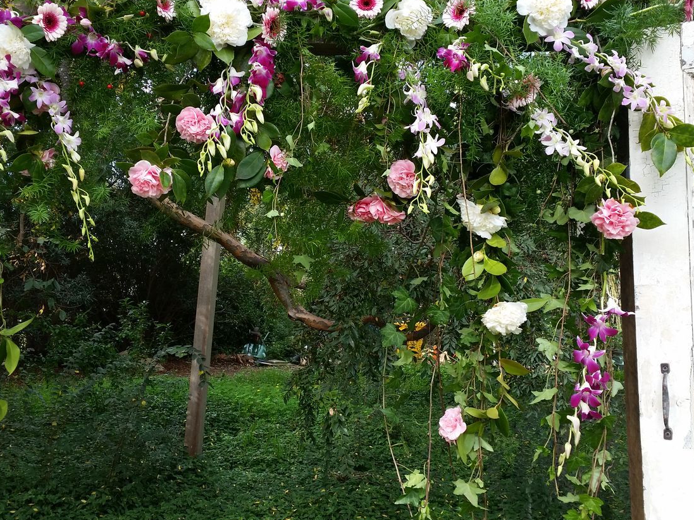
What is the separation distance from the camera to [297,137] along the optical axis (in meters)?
1.53

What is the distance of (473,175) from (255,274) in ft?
5.44

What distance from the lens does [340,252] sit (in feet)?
11.8

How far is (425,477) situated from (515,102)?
2.86 ft

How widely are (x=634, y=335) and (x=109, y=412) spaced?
362 cm

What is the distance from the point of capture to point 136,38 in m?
1.53

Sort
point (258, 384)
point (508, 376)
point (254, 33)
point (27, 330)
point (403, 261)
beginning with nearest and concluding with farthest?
point (254, 33) < point (508, 376) < point (403, 261) < point (27, 330) < point (258, 384)

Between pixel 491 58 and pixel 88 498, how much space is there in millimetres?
3615

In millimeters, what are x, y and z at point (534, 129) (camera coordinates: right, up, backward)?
(397, 280, -1467)

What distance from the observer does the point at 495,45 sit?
1478 mm

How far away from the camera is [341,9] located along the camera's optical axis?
1486mm

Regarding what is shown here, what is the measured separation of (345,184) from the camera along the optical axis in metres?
1.91

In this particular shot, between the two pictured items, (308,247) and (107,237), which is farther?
(107,237)

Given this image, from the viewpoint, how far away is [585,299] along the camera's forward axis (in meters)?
1.53

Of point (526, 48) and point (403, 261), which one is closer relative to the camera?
point (526, 48)

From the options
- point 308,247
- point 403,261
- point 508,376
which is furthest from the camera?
point 403,261

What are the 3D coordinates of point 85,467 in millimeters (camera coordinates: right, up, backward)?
(-1614, -1281, -4106)

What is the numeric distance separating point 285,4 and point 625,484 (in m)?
3.43

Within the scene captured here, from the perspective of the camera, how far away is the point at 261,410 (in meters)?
6.24

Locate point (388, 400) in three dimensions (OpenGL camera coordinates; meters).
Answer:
(0.26, -0.92, -4.45)

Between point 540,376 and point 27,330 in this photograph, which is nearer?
point 540,376

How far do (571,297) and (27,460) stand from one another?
12.0 feet

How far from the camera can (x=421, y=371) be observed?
298cm
